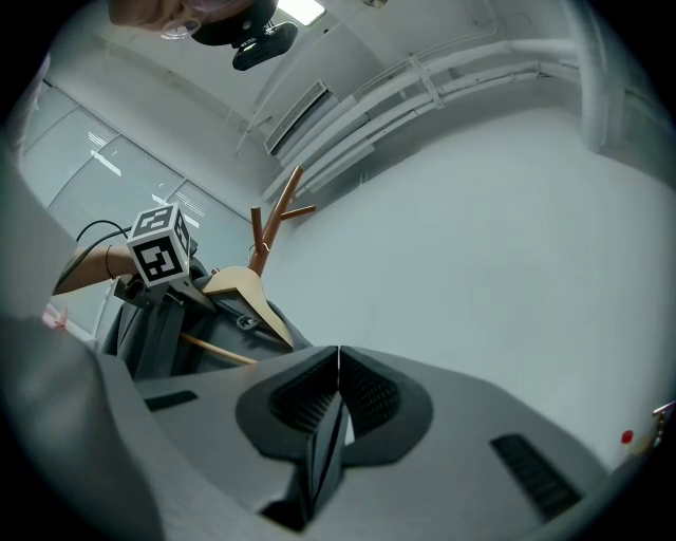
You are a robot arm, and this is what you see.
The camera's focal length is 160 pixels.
Input: In terms of distance to the camera, which is greater: the point at (461,322) or the point at (394,123)?
Output: the point at (394,123)
Input: Which one is closer to the lens, the point at (447,223) or the point at (329,200), in this image?
Output: the point at (447,223)
Input: Can you estimate how far the point at (222,175) is from the point at (278,266) in mm?
Output: about 951 mm
Input: How far away does the point at (278,266) sit from the point where this was shot in mm?
Output: about 1454 mm
Input: Please tell me the depth of the point at (222,175) as seen from the camera. In mm, please.
Output: about 1050 mm
Input: what is distance of the point at (204,162) to the camera
In mm, please.
Output: about 937 mm
